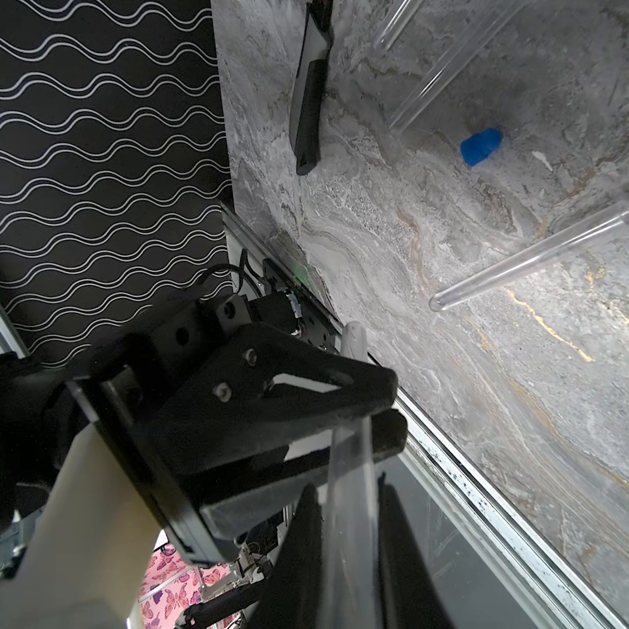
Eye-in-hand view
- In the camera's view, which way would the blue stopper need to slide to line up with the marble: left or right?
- right
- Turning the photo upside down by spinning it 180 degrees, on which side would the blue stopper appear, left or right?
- left
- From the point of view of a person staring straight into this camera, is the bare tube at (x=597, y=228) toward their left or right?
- left
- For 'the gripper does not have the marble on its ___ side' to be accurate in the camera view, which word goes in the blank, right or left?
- left
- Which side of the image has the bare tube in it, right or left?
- right
